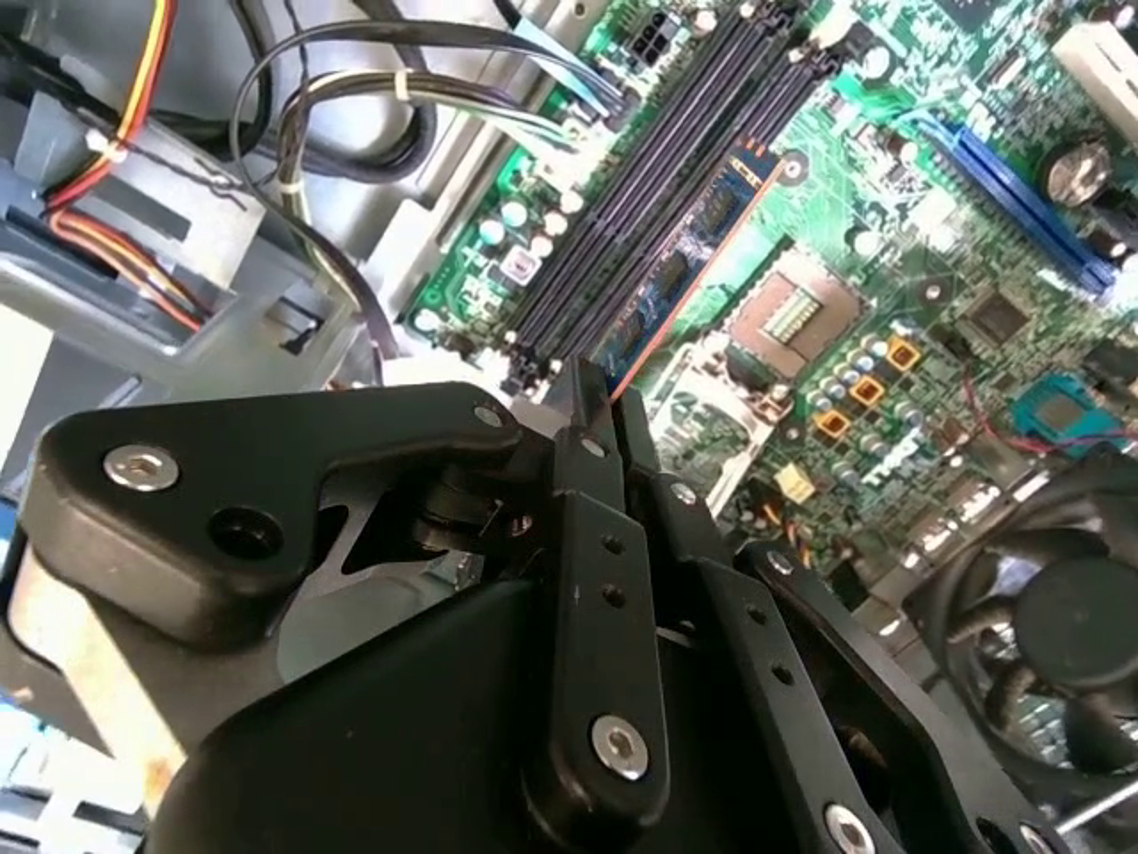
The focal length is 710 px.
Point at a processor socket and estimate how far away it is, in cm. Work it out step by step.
Location: (801, 312)
Opposite edges: (761, 359), (831, 272)
Size in pixels = sqrt((831 - 761)^2 + (359 - 272)^2) = 112 px
Real size ≈ 4.0 cm
Depth = focal length * real size / size in pixels = 710 * 4.0 / 112 = 25.4 cm
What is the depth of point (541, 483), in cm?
11.2
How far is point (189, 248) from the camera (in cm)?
20.3
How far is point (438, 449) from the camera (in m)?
0.10
